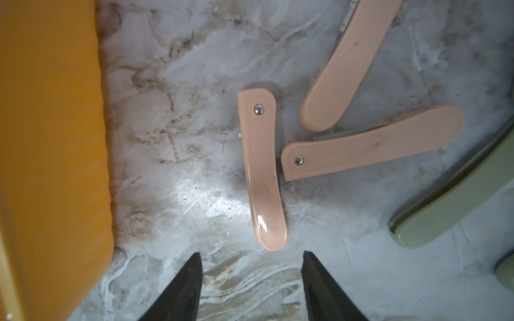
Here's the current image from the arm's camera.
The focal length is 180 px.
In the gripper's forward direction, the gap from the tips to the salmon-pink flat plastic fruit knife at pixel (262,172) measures 3.3 cm.
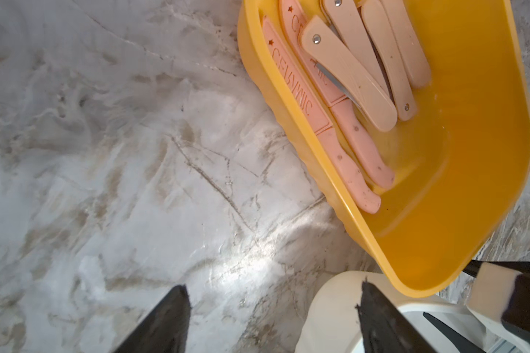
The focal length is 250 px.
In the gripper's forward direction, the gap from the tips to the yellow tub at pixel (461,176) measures 13.4 cm.
